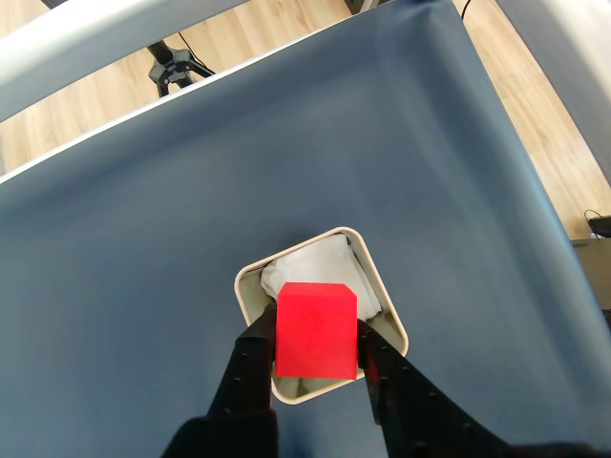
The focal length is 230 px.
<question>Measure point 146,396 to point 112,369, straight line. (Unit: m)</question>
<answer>0.04 m</answer>
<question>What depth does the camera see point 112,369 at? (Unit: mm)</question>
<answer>211 mm</answer>
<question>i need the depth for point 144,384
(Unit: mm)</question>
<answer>209 mm</answer>
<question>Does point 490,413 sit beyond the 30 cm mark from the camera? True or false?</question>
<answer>false</answer>
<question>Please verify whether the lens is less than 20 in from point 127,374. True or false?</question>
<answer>true</answer>
